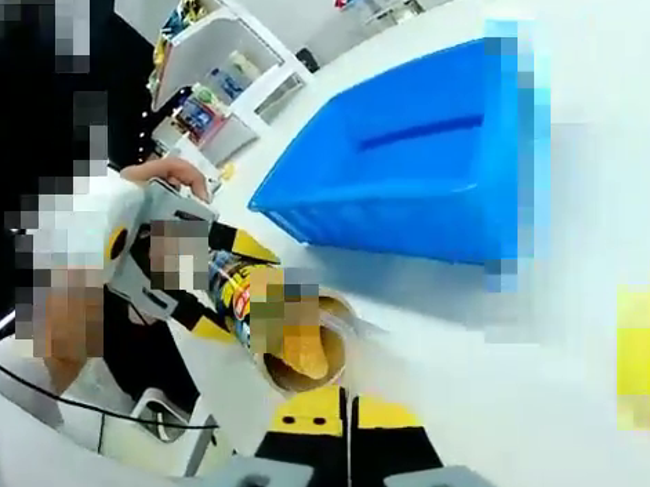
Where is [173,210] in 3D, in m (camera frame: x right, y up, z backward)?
(-0.123, 0.027, -0.212)

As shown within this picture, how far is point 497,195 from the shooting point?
0.11m

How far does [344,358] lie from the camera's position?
16.3 cm

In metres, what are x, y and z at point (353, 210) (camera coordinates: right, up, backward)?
(0.017, 0.019, -0.167)

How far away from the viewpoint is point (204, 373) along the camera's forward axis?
307 millimetres

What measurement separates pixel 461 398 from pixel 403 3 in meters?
2.62

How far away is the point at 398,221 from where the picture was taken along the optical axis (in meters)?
0.15

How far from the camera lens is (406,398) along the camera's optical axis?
5.41 inches

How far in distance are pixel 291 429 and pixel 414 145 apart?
0.875ft

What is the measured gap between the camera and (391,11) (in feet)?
5.93

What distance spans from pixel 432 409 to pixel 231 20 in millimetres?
1319

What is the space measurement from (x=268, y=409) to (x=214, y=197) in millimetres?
834

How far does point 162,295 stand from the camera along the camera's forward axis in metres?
0.21

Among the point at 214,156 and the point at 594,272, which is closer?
the point at 594,272

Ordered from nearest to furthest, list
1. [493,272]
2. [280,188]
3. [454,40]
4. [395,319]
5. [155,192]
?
[493,272] < [395,319] < [155,192] < [280,188] < [454,40]

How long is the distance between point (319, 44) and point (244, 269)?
2.60 meters

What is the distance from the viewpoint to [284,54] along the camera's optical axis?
101.4cm

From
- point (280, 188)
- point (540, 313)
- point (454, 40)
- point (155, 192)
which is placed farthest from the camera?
point (454, 40)

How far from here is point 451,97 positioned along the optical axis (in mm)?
220

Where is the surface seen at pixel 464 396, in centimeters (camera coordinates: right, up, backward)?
(6.6, -7.5, -11.6)

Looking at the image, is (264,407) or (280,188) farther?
(280,188)

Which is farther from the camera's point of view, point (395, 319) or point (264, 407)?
point (264, 407)

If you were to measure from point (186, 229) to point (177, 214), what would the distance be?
0.02 metres
